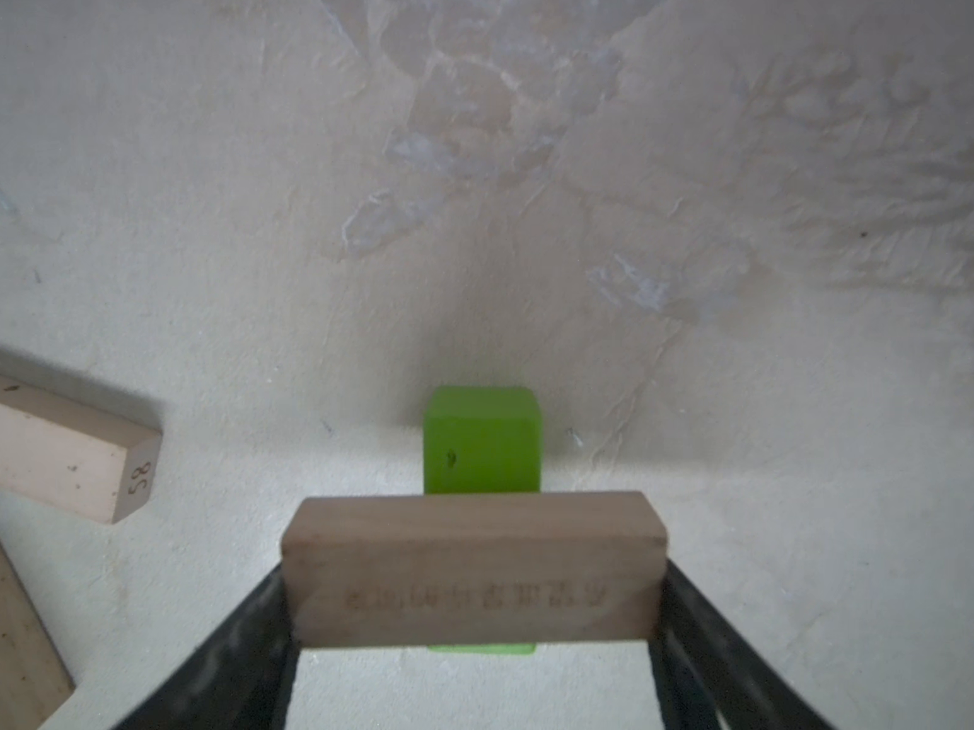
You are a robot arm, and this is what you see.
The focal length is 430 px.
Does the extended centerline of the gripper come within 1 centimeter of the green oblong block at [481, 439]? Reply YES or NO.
NO

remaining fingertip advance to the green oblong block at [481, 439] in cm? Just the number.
2.2

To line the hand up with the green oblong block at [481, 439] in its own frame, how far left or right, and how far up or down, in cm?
right by 0.3, up by 2.1

